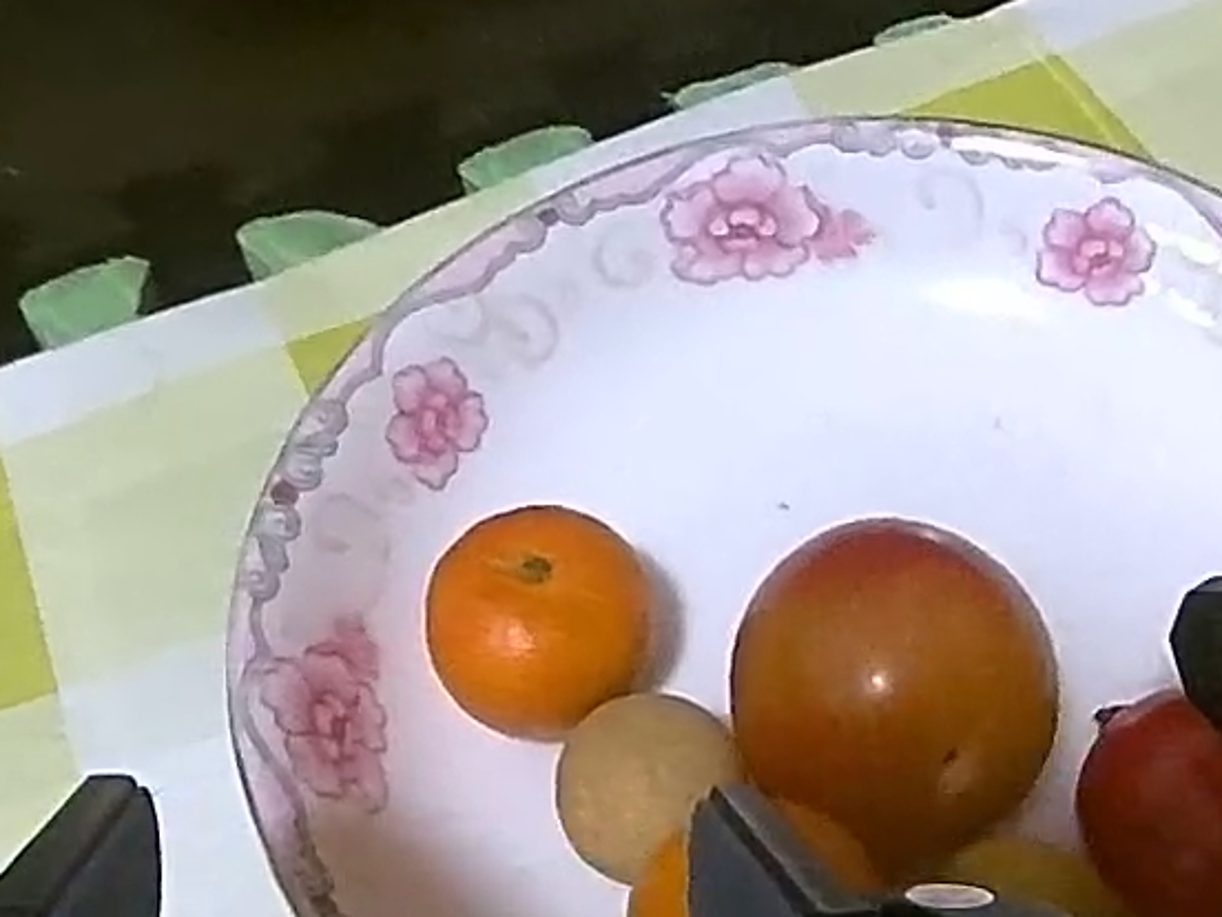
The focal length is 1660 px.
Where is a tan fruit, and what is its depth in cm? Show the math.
Pixel: (640, 756)
Opposite edges: (570, 838), (702, 711)
Apparent size = sqrt((702 - 570)**2 + (838 - 711)**2) = 183 px
Actual size ~ 2.4 cm
Distance from the camera = focal length * actual size / apparent size = 1660 * 2.4 / 183 = 21.8 cm
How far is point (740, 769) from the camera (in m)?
0.209
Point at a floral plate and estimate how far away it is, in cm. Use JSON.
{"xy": [740, 346], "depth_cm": 27.5}
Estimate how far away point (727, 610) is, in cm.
24.9
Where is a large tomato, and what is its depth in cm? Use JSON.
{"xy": [886, 665], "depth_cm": 19.6}
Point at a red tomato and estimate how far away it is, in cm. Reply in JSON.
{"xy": [1194, 825], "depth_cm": 18.4}
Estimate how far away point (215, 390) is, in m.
0.304
